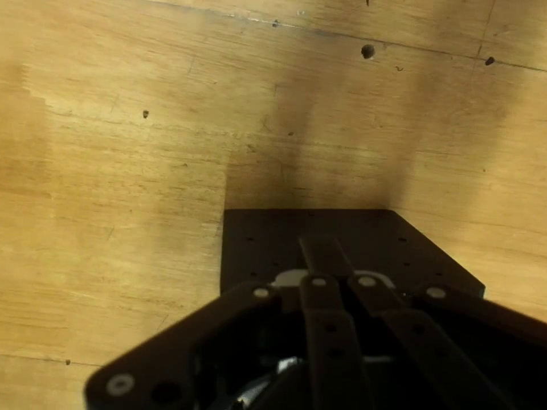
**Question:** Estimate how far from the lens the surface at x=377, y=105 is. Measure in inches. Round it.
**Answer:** 13 inches from the camera.

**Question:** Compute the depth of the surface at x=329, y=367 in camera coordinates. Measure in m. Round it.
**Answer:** Somewhere near 0.08 metres.

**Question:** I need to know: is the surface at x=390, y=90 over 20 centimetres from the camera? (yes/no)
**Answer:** yes

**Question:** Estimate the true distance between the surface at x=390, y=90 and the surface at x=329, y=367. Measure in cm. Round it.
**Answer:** Looks like 27 centimetres.

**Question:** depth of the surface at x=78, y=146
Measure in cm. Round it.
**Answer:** That's 31 centimetres.

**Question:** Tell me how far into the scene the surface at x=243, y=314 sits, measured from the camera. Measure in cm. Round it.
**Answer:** Its depth is about 11 centimetres.

